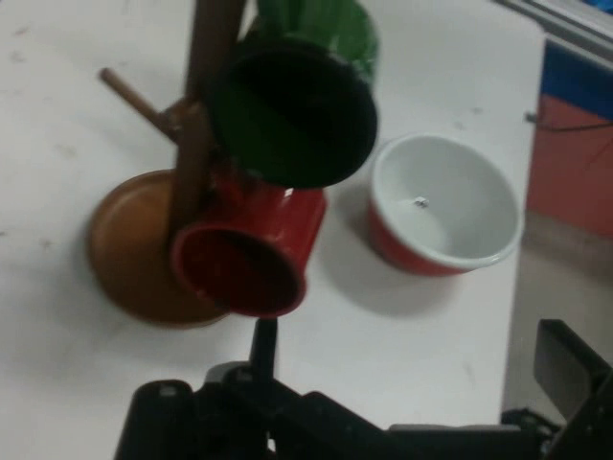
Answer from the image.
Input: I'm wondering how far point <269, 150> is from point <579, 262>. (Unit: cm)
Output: My estimate is 143.9 centimeters.
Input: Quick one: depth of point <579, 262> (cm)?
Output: Approximately 154.9 centimeters.
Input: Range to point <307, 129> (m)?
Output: Close to 0.332 meters.
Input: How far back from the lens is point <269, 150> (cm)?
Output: Somewhere near 32.3 centimeters.
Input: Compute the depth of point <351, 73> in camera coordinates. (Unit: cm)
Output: 26.1 centimeters from the camera.
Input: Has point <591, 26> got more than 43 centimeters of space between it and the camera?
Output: Yes.
